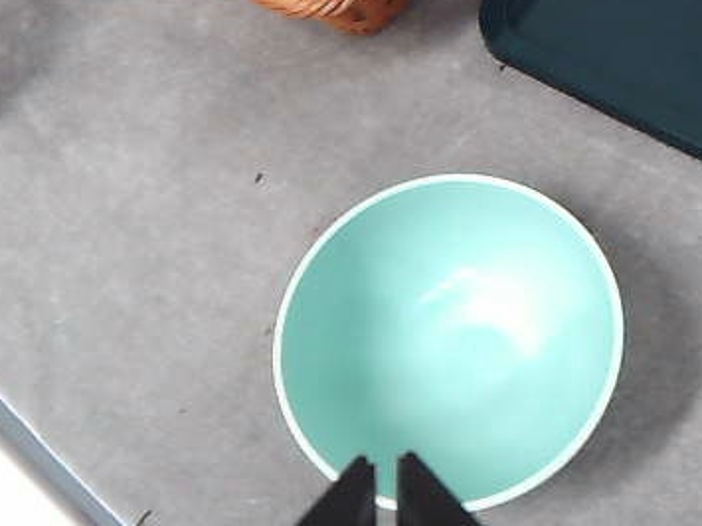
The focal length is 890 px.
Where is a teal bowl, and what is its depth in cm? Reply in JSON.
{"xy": [451, 327], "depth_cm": 35.4}
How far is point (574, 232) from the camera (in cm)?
29.4
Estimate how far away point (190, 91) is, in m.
0.446
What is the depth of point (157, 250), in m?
0.415
